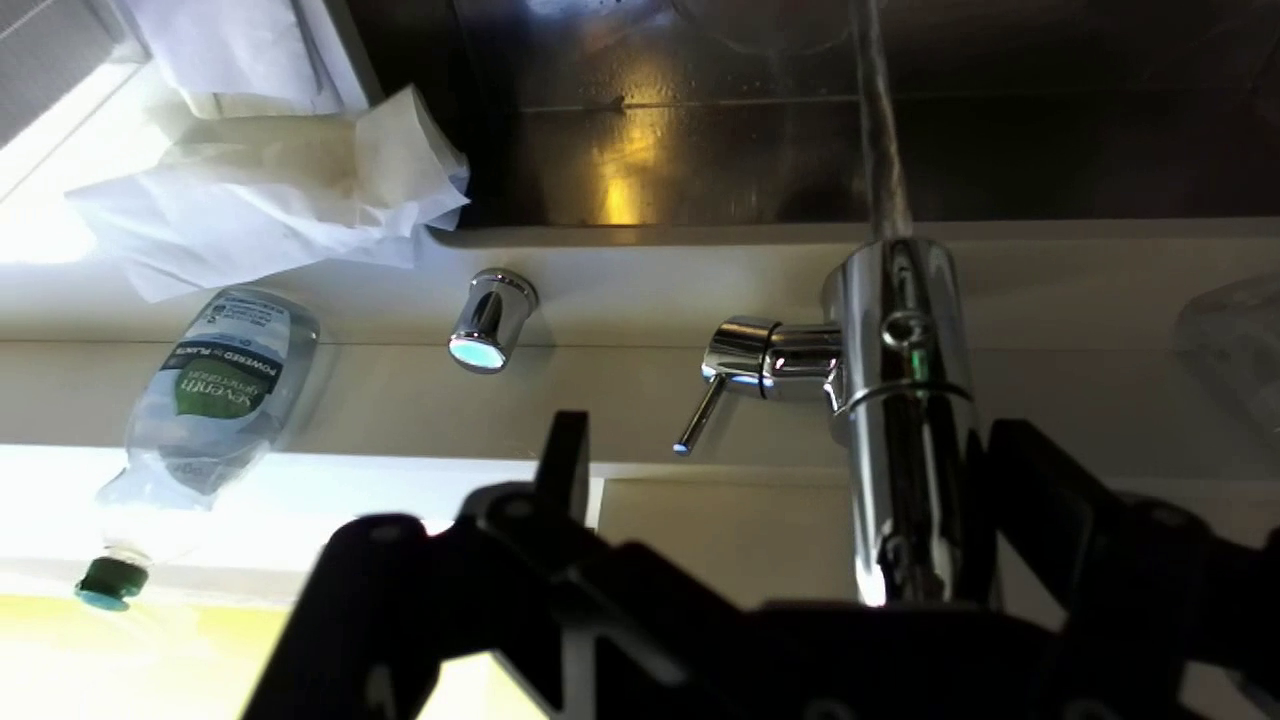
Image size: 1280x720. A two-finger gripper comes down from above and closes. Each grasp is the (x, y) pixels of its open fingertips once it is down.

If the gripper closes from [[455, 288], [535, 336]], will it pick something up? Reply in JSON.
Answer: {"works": true}

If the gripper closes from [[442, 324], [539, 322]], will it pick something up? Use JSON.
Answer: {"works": true}

